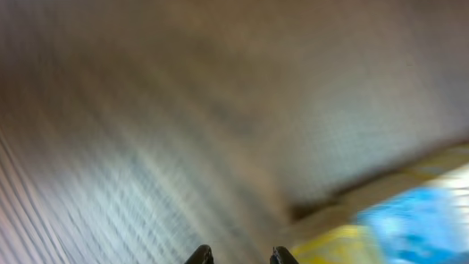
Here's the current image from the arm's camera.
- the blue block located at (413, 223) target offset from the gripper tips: 6.3 cm right, 0.5 cm up, 1.4 cm forward
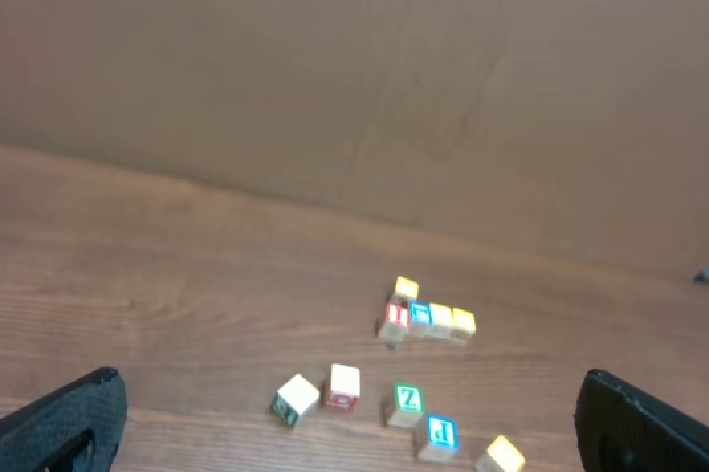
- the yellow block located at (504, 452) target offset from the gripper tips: 15.5 cm right, 29.6 cm down, 21.1 cm forward
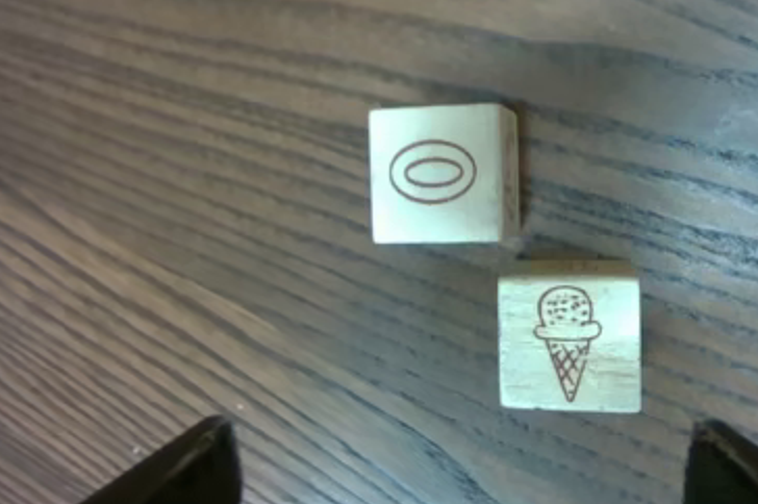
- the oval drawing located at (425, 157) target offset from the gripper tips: 0.8 cm left, 1.9 cm up, 6.8 cm forward
